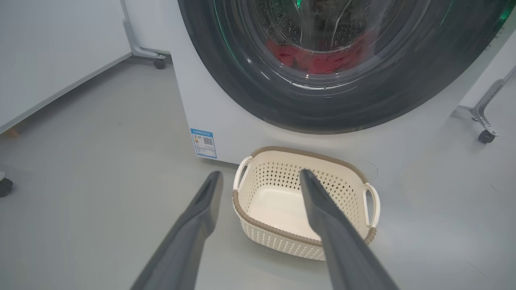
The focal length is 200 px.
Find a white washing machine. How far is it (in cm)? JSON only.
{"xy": [332, 77], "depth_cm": 39.0}
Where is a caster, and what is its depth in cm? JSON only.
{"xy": [160, 61], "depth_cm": 100.3}
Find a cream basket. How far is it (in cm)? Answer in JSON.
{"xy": [267, 197], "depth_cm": 54.1}
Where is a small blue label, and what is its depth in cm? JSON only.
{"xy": [201, 136], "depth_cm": 57.1}
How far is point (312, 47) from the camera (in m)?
0.396
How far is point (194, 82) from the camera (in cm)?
45.6
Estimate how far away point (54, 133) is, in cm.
64.6
